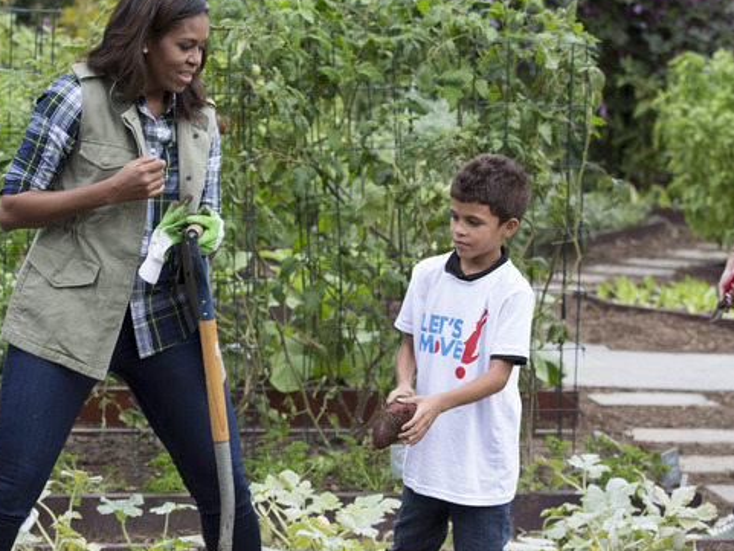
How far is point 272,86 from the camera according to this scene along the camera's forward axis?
188 inches

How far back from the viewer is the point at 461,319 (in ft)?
10.5

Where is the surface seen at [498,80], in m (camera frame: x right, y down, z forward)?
(0.49, -0.73, 5.12)

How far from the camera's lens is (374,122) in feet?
16.5

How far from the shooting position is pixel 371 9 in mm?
4957

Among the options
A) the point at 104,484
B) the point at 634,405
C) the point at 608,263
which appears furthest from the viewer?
the point at 608,263

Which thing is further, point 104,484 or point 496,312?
point 104,484

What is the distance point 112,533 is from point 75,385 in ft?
5.02

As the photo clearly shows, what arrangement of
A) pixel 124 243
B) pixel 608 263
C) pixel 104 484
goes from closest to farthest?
pixel 124 243 → pixel 104 484 → pixel 608 263

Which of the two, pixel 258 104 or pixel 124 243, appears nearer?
pixel 124 243

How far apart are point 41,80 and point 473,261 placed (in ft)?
7.69

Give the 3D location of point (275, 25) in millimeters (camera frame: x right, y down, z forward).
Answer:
(-328, -896, 4840)

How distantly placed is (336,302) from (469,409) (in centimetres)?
205

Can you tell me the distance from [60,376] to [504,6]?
272 centimetres

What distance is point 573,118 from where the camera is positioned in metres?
5.23

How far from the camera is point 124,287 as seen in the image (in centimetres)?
294

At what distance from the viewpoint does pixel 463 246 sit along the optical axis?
10.4 feet

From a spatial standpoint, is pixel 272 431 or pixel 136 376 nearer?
pixel 136 376

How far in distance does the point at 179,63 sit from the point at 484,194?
0.76 meters

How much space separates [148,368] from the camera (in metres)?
3.03

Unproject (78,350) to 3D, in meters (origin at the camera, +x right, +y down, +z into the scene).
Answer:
(-0.63, 0.16, 2.90)

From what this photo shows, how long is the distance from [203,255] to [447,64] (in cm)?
227

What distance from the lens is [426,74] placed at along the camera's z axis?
4964 millimetres
